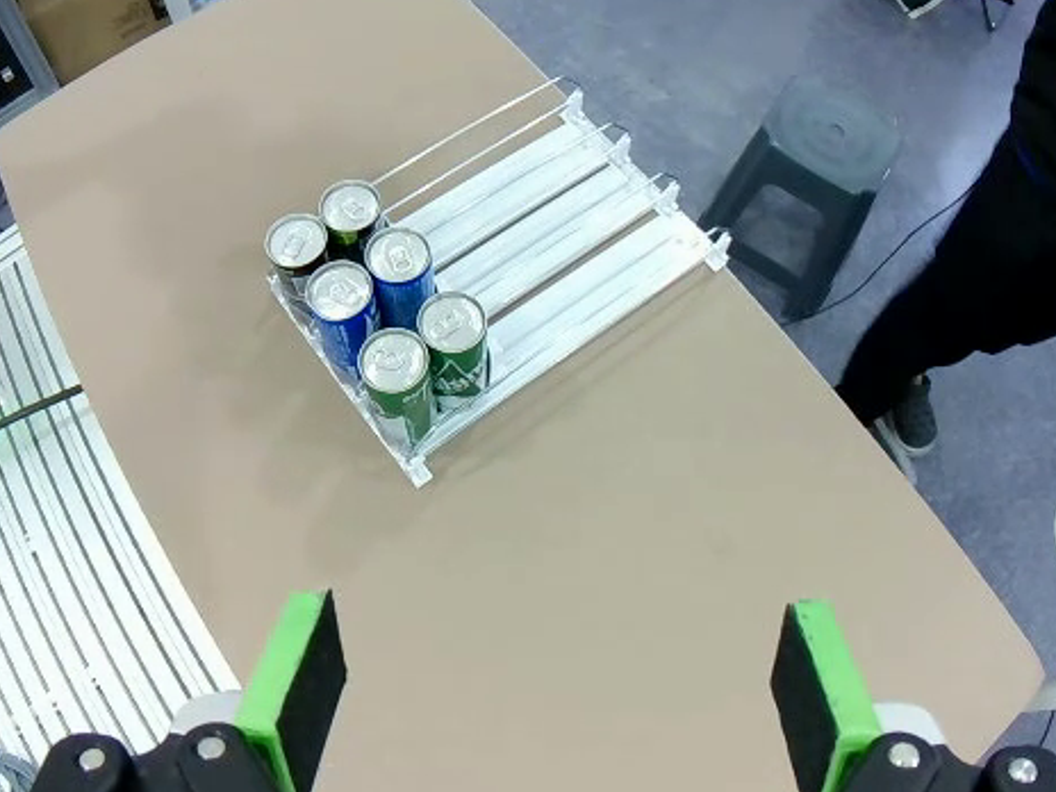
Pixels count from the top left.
Does the width of the green can at (394, 356) exceed 2 cm? Answer yes or no.
Yes
To place the dark can at (349, 205) at the horizontal centre of the image, should we move it left or right?
Right
